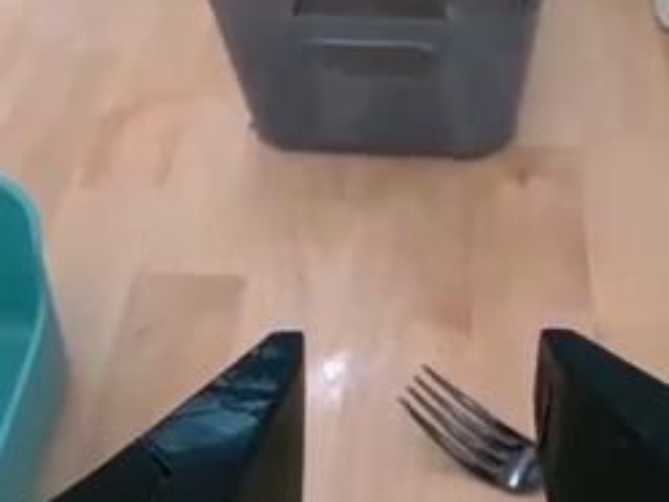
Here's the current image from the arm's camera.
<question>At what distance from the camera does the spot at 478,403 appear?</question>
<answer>324 mm</answer>
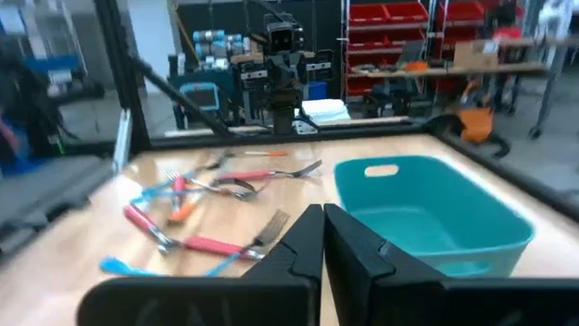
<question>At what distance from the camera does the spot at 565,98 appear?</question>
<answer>3054 mm</answer>
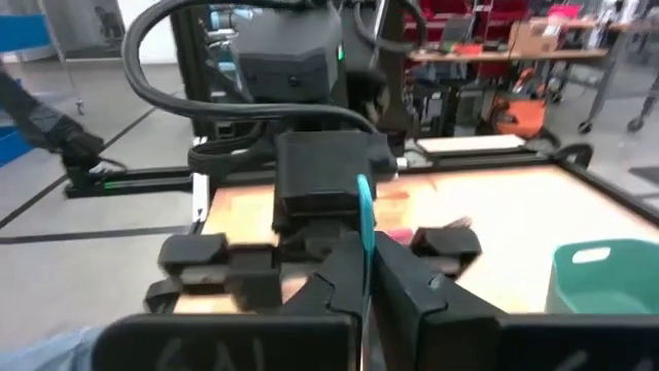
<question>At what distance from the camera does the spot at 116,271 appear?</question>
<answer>1667 mm</answer>
